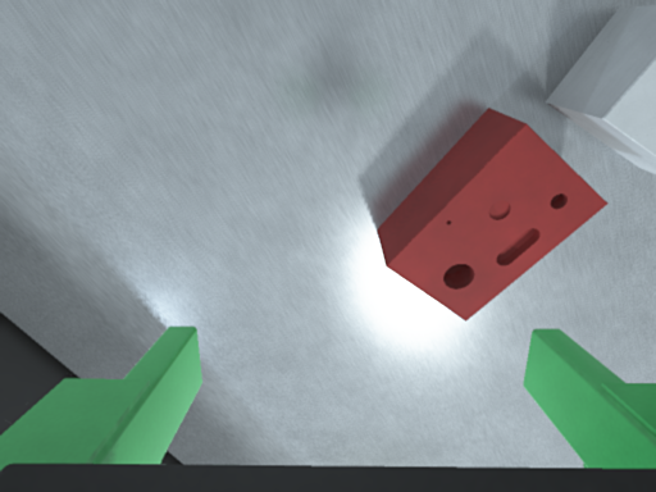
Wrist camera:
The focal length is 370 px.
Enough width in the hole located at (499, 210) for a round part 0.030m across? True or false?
False.
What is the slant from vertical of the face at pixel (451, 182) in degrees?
0
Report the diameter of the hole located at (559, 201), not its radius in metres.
0.013
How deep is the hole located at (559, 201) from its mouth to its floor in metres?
0.012
